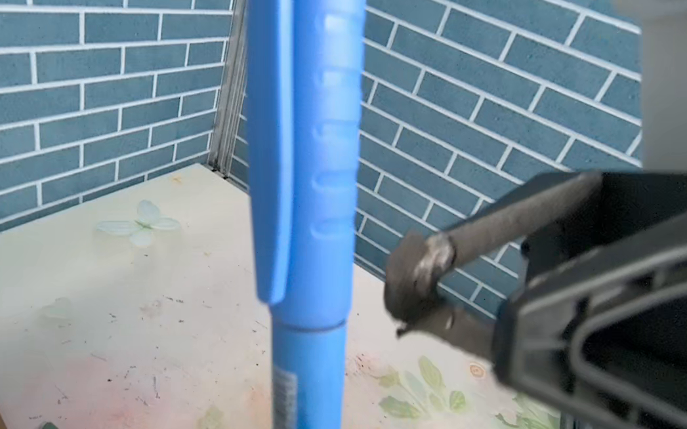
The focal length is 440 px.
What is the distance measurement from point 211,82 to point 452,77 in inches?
16.15

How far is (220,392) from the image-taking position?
46.2 centimetres

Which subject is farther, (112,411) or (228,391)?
(228,391)

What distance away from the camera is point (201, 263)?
612 millimetres

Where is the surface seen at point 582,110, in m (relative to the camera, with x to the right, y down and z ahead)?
(0.300, -0.121, 0.605)

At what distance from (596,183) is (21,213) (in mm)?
649

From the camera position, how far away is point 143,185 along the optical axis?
70.5 cm

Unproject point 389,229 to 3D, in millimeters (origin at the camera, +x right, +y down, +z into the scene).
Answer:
(74, 28, 781)

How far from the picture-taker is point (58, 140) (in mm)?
550

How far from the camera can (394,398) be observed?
0.543 metres

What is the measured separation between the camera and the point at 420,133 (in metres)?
0.707

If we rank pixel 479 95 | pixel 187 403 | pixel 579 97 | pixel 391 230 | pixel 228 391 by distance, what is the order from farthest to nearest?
pixel 391 230, pixel 479 95, pixel 579 97, pixel 228 391, pixel 187 403

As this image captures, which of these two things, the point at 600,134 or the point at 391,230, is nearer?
the point at 600,134

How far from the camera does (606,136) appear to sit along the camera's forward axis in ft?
1.976

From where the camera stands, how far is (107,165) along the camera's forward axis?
0.647 meters

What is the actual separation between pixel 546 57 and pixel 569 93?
5.2 cm

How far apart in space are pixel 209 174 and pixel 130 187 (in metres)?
0.154
